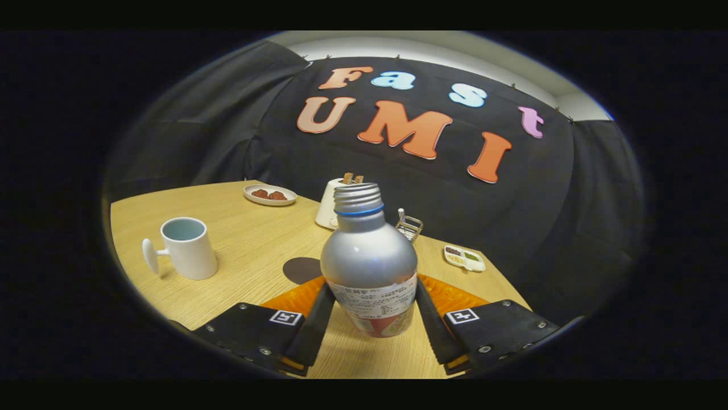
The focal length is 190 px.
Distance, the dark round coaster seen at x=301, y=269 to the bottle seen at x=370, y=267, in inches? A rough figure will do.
11

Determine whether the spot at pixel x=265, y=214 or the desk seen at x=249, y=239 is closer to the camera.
desk seen at x=249, y=239

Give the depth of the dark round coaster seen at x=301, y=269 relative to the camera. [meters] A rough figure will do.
0.34

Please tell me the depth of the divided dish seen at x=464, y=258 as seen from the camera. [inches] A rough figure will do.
24

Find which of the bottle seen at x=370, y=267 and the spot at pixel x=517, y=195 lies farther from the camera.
spot at pixel x=517, y=195

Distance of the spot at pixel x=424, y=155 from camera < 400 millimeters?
No

